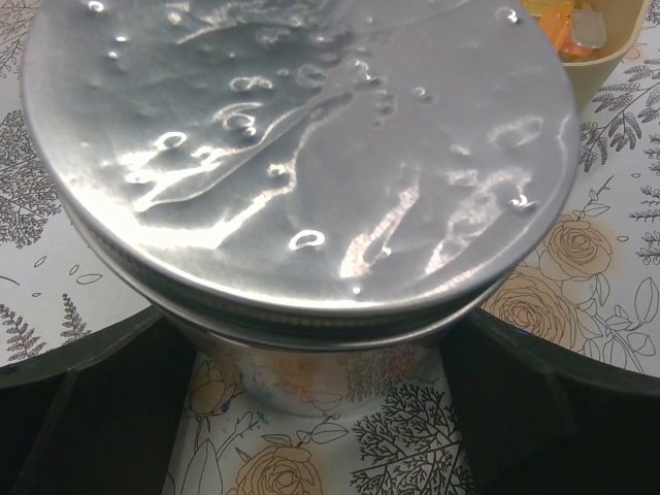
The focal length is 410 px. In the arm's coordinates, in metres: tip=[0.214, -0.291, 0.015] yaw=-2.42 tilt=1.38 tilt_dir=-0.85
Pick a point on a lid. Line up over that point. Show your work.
Lid: pixel (300, 155)
Spot straight below the gripper: (318, 300)
Gap right in the image ≈ -0.003 m
Gap up in the image ≈ -0.011 m, ignoring height (the point only appears above the landing spot because of the viewpoint)
Image right, in the arm's axes = (cos(yaw), sin(yaw)) = (cos(-2.42), sin(-2.42)) = (-0.751, -0.661)
Image up, in the arm's axes = (-sin(yaw), cos(yaw)) = (0.661, -0.751)
Move = gap right × image right + gap up × image up = -0.003 × (-0.751, -0.661) + (-0.011) × (0.661, -0.751) = (-0.005, 0.010) m
New position = tip + move = (0.214, -0.291) + (-0.005, 0.010) = (0.209, -0.281) m
Length of the move = √((-0.005)² + 0.010²) = 0.011 m
Already lined up (within 0.02 m)? 0.011 < 0.02, so yes
